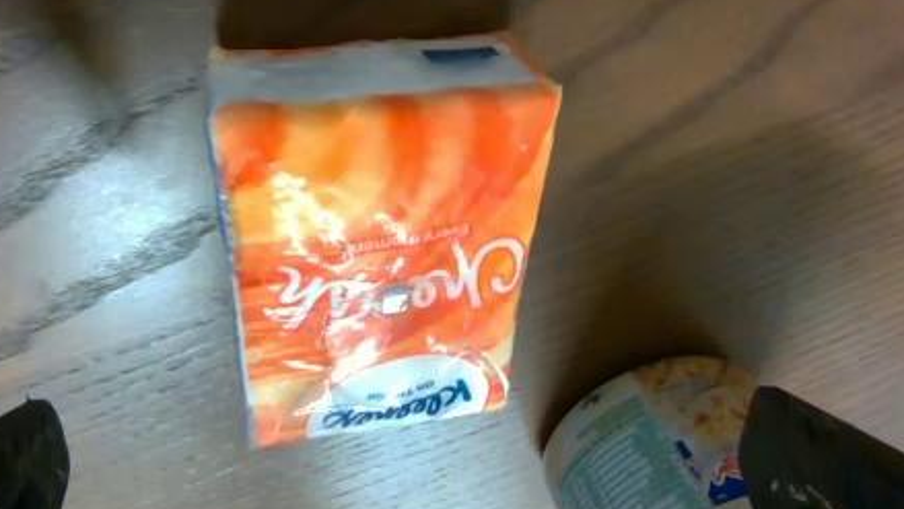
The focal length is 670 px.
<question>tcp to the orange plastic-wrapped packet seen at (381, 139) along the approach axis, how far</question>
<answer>1.7 cm</answer>
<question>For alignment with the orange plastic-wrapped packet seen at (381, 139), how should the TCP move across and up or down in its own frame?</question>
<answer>left by 0.1 cm; up by 4.1 cm</answer>
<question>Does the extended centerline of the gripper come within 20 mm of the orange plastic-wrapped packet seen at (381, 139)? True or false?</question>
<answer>false</answer>
